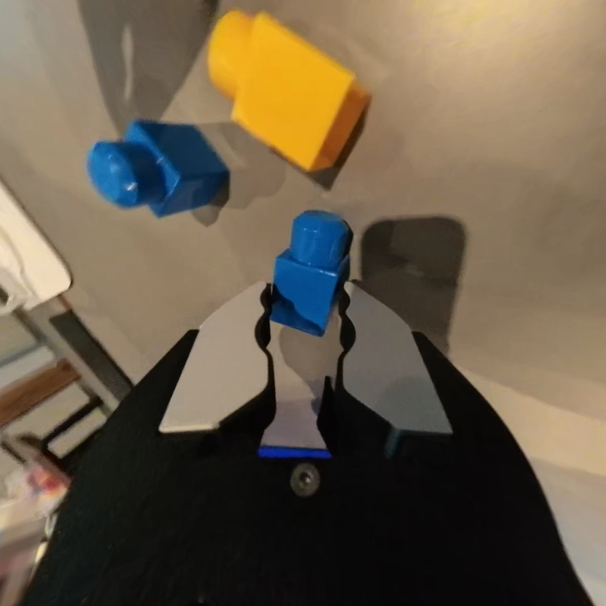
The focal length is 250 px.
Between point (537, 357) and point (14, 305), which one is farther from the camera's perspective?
point (14, 305)

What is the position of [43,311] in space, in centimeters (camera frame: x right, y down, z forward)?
(-39.2, 1.3, 38.3)

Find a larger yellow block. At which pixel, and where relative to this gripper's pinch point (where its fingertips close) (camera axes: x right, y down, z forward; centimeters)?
(285, 85), offset (-0.7, -6.7, -5.6)

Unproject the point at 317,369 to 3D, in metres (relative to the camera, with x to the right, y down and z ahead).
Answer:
(0.011, 0.053, 0.201)

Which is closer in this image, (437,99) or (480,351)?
(437,99)

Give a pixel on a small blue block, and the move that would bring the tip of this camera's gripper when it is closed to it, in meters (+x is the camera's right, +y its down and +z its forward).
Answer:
[308, 282], offset (0.002, -0.001, -0.022)

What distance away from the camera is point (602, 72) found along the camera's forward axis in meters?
0.080

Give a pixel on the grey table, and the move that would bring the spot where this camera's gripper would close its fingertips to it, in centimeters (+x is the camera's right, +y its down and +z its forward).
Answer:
(459, 164), offset (6.4, -4.8, -3.9)

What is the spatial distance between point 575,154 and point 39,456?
1.815 m

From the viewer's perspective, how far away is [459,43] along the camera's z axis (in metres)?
0.089

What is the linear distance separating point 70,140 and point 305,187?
18.8 cm

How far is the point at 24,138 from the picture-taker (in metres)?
0.206

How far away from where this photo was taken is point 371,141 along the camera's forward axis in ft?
0.370

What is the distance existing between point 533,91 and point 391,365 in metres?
0.106

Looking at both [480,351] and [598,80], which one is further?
[480,351]

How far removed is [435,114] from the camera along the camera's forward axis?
0.100 m

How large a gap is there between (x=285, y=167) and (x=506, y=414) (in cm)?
19.0

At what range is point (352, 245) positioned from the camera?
0.140 meters

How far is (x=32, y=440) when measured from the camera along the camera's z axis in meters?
1.328

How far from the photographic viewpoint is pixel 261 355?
8.3 centimetres
